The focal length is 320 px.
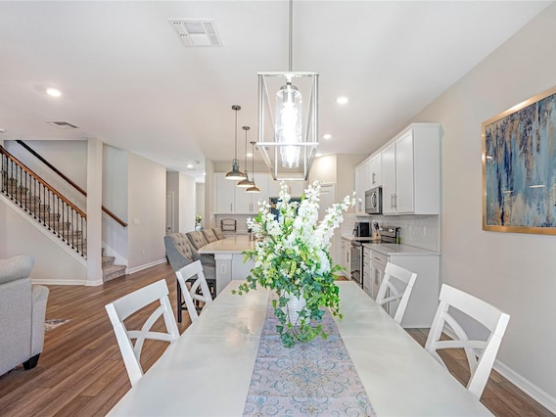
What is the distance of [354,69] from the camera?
2846mm

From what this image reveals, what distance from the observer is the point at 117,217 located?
6723 millimetres

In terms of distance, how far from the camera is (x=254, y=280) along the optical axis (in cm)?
142

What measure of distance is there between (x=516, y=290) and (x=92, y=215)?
602 centimetres

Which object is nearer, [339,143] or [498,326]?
[498,326]

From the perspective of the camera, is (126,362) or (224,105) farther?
(224,105)

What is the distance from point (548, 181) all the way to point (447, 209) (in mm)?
1424

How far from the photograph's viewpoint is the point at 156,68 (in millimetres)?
2868

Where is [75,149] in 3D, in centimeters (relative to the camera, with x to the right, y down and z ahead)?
(-412, -121, 656)

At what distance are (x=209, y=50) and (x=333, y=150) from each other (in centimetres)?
414

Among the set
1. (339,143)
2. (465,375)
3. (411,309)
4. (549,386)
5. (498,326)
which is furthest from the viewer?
(339,143)

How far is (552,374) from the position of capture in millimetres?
1954

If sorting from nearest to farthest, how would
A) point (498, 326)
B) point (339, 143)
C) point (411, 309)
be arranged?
point (498, 326)
point (411, 309)
point (339, 143)

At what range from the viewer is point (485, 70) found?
2650 mm

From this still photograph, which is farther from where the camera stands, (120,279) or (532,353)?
(120,279)

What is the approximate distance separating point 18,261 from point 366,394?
282 cm

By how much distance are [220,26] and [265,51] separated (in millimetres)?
436

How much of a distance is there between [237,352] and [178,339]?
0.29 metres

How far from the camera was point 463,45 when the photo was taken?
7.95ft

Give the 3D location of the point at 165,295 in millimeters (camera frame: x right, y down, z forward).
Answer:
(-556, 430, 1584)

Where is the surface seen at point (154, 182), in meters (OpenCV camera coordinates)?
(-3.13, -0.66, 8.07)

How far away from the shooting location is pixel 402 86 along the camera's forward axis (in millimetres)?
3228

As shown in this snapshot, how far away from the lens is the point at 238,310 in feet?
5.67
